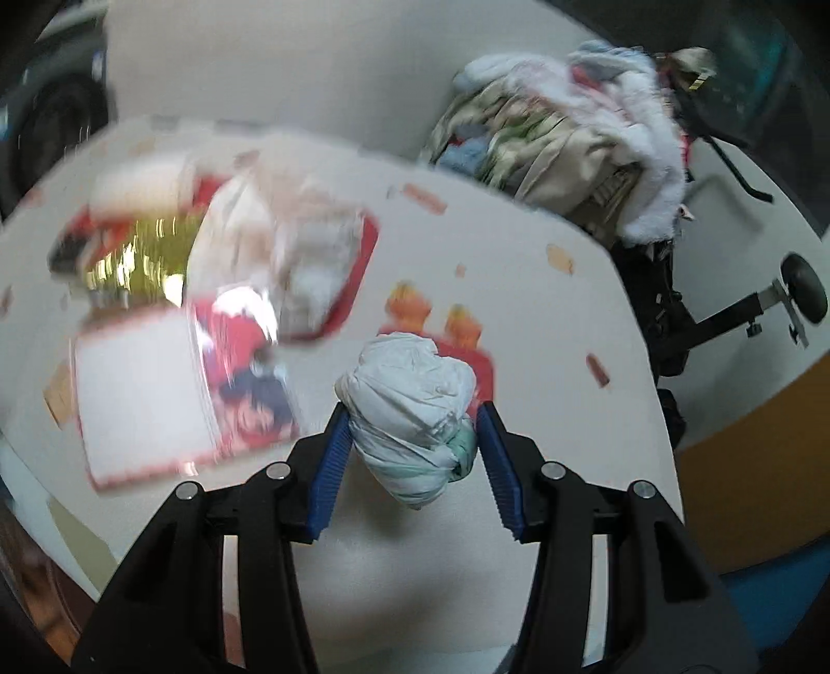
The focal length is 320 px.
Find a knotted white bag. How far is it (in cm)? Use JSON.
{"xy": [415, 410], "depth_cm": 9.6}
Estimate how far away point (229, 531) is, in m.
0.061
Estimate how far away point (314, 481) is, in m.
0.075
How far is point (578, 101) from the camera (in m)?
0.547
